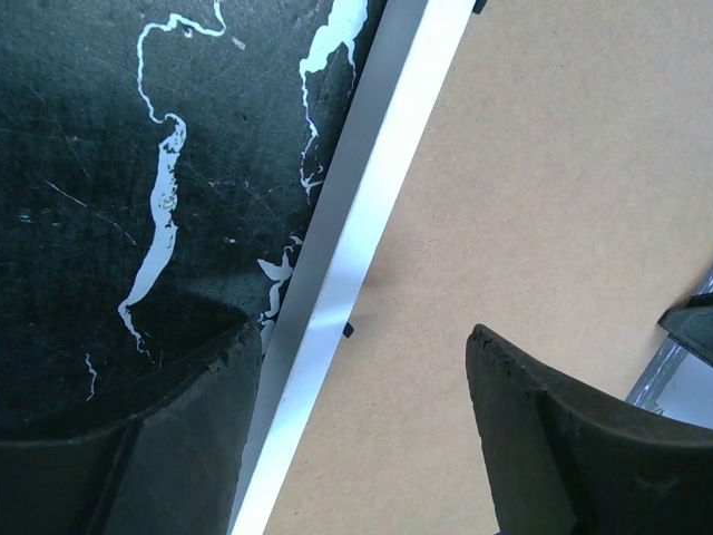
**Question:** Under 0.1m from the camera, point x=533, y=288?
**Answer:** no

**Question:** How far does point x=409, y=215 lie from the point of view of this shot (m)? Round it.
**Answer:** 0.15m

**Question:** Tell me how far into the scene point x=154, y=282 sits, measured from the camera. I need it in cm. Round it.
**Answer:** 12cm

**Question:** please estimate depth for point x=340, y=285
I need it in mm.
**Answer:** 141mm

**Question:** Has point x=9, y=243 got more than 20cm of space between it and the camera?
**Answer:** no

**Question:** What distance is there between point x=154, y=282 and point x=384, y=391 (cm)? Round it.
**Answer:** 11cm

